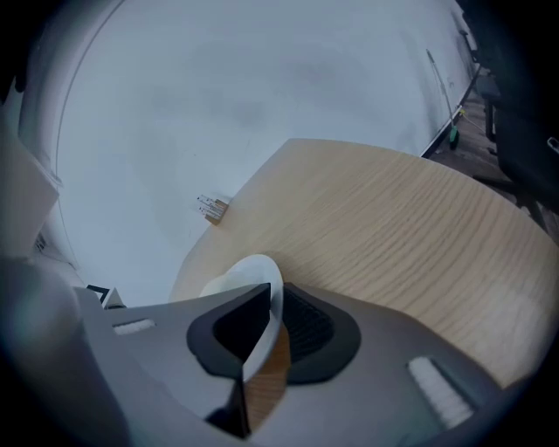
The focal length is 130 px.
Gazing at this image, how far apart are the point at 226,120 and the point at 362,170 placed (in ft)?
1.785

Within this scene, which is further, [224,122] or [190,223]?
[190,223]

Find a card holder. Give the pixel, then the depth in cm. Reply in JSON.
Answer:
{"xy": [213, 207], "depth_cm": 53.7}

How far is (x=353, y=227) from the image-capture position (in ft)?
0.377

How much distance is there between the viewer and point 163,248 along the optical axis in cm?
68.3

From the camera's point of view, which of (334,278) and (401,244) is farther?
(334,278)

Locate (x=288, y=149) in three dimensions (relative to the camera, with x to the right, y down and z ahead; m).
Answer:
(0.032, -0.239, 0.411)

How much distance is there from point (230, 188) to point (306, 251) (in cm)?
54.8

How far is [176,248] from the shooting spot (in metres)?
0.701

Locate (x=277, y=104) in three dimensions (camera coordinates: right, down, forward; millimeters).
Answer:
(-8, -470, 430)

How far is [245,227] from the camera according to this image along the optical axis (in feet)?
0.969

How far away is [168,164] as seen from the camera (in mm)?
462

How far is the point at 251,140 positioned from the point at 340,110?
432 millimetres

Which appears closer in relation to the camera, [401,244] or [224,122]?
[401,244]

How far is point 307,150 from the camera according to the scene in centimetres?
29.3

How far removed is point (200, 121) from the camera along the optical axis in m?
0.409

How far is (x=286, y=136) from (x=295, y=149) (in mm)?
210

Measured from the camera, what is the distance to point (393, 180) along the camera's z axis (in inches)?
4.09
